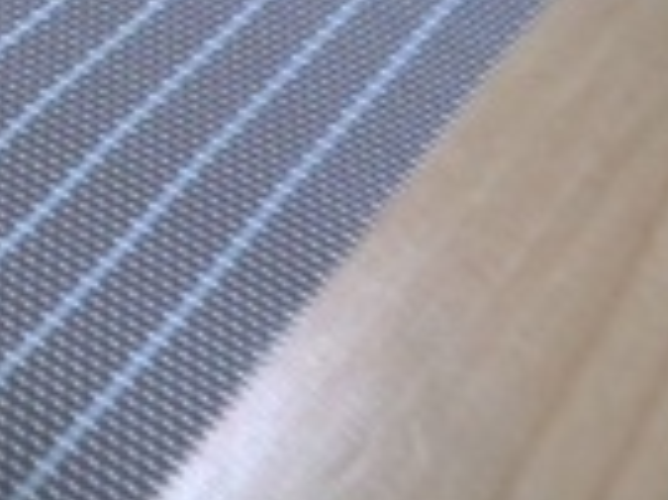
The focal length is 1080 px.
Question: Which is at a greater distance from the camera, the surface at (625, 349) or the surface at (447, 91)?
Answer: the surface at (447, 91)

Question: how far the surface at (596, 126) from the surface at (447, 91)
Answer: 2.4 centimetres

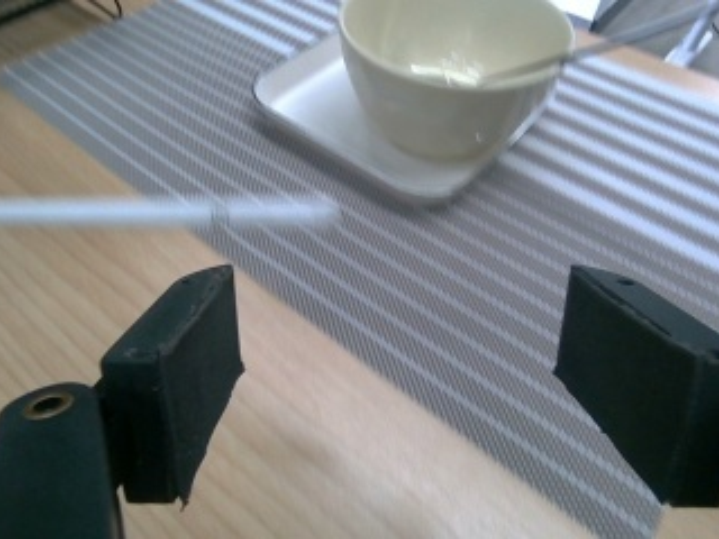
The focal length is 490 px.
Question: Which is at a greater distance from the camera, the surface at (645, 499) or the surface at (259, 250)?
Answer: the surface at (259, 250)

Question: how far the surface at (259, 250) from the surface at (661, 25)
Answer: 188.2 centimetres

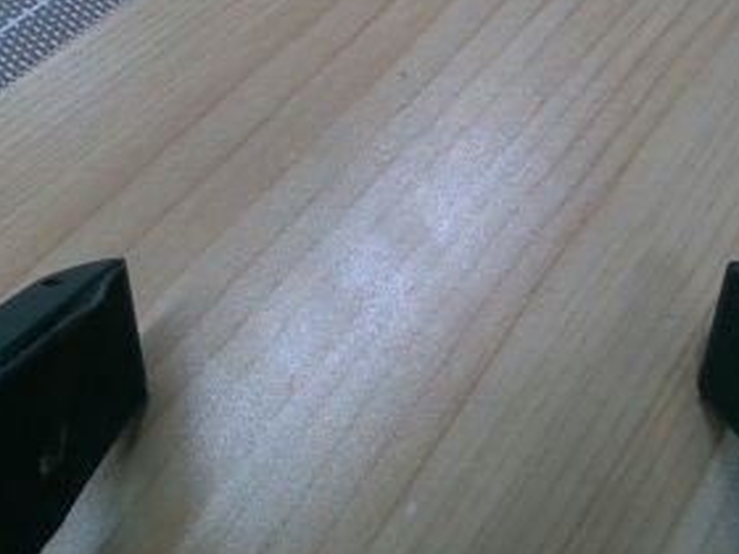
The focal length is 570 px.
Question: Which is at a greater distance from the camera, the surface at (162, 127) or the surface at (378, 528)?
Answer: the surface at (162, 127)

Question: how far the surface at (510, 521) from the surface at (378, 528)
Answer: 2.1 centimetres

